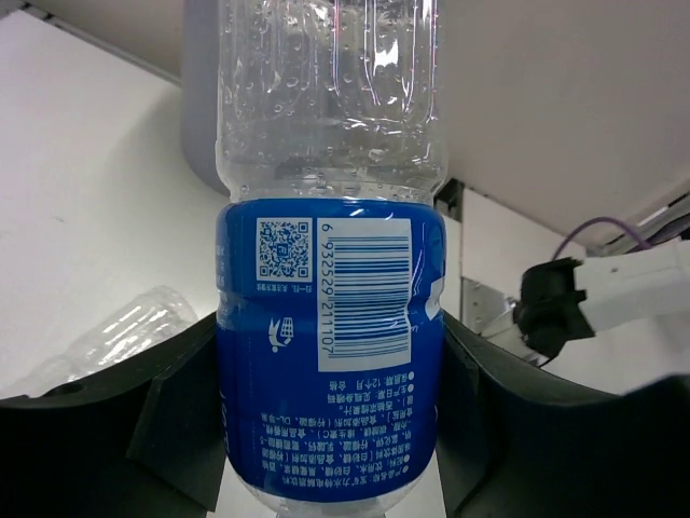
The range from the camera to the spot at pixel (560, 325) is 436 millimetres.
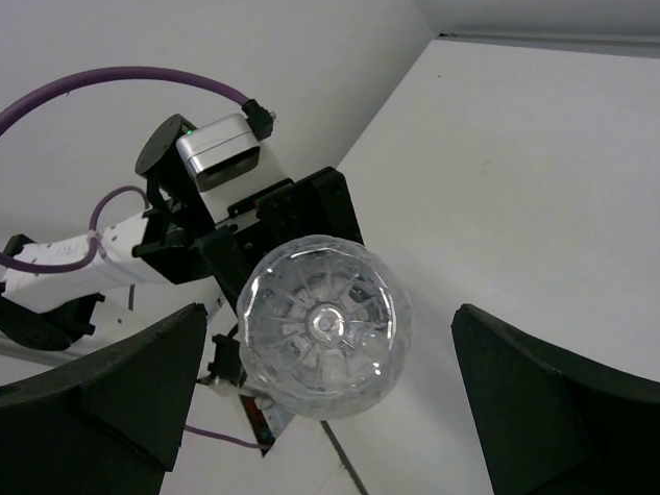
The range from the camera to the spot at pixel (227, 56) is 832 millimetres.
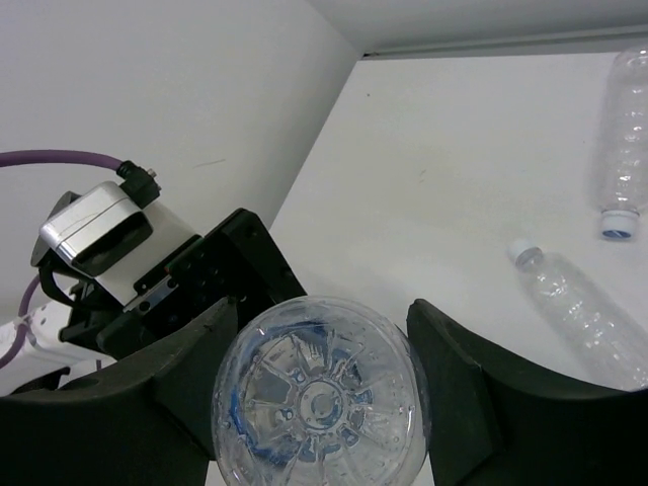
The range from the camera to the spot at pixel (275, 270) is 243 millimetres.
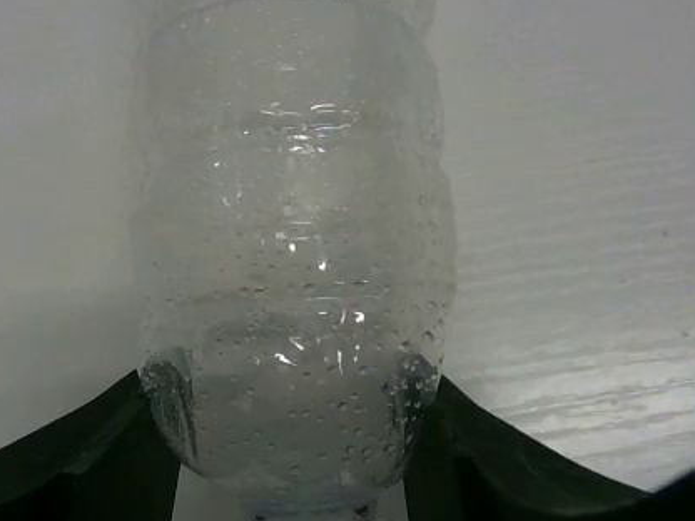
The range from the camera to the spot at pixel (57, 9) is 171 millimetres.
